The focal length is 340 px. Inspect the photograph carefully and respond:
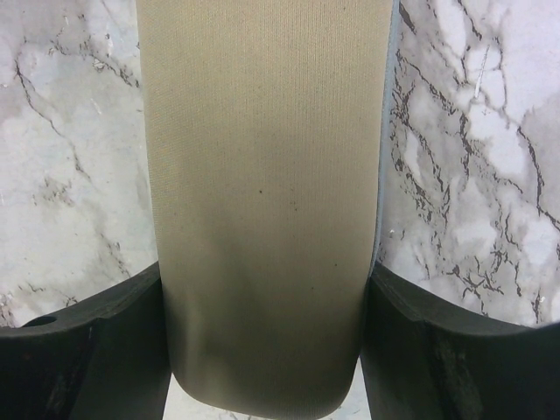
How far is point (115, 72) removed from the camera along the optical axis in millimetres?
137

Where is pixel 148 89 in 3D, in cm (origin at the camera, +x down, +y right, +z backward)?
(-3.2, -3.6, -9.1)

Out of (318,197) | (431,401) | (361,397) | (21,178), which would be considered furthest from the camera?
(361,397)

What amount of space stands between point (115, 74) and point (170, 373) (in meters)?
0.116

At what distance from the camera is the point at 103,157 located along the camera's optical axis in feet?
0.489

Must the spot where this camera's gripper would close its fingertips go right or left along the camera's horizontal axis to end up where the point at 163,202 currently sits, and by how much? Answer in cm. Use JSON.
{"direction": "left", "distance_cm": 2.7}

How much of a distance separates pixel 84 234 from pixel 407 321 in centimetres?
15.0

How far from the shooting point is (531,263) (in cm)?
14.6

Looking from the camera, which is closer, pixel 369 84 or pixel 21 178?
pixel 369 84

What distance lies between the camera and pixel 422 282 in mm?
153

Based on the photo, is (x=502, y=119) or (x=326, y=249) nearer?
(x=326, y=249)

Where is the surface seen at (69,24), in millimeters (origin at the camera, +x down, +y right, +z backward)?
(-74, -84, -134)

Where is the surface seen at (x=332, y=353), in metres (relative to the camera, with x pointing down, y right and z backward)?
(0.043, 0.015, -0.104)

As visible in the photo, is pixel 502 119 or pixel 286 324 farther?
pixel 502 119

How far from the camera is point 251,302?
0.318 ft

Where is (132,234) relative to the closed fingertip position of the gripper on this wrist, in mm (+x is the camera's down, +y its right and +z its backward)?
(-9, -64, -10)

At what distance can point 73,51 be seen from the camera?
5.37 inches

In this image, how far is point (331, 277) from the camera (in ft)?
0.313

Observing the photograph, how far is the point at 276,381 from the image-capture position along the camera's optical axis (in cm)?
10.5

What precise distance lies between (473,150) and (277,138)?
0.301 ft

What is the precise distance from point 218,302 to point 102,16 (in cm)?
11.9

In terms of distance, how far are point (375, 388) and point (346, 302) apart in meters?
0.027

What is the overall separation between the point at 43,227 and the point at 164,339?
9.9 cm

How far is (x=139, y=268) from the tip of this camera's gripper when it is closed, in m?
0.065

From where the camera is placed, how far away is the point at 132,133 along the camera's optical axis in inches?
5.69

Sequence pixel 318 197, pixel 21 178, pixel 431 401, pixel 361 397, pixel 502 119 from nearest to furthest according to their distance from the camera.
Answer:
pixel 431 401 → pixel 318 197 → pixel 502 119 → pixel 21 178 → pixel 361 397

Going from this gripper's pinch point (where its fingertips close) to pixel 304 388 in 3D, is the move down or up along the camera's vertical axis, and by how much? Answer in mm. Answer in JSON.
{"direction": "down", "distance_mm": 35}
